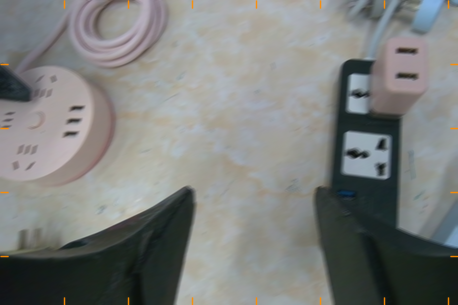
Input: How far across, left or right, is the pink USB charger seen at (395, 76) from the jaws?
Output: right: 8.7 cm
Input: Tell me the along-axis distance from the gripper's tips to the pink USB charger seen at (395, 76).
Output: 6.6 cm
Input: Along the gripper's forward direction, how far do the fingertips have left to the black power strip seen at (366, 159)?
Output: 4.8 cm
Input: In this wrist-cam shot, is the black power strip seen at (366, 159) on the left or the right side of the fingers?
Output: right
